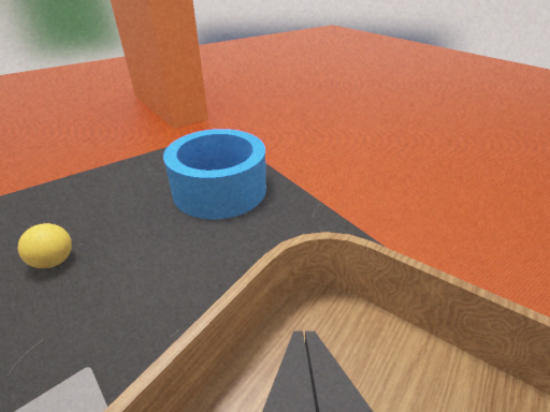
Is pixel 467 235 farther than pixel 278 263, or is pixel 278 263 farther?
pixel 467 235

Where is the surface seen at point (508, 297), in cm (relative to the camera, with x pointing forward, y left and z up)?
(121.8, -85.2, -33.5)

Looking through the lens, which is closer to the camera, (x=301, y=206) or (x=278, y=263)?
(x=278, y=263)

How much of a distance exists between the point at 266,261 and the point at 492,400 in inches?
5.97

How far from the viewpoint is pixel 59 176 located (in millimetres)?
1871

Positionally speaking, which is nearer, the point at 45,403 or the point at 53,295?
the point at 45,403

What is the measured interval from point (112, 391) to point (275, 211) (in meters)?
0.196

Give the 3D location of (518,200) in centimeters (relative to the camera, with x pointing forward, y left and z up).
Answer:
(169.0, -123.2, 3.0)

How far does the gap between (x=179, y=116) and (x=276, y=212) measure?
2204mm

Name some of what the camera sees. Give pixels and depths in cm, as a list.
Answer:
- ball [44,246]: 25.5 cm

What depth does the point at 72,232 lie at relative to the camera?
31.0 centimetres

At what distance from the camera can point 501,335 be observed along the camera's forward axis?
0.631 ft

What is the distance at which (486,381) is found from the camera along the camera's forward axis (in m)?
0.200

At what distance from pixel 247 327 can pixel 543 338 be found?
0.165 meters

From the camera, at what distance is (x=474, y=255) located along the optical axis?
138.4 cm

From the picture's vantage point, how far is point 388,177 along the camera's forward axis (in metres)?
1.858

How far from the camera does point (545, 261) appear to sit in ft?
4.460

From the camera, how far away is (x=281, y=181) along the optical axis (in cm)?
37.6
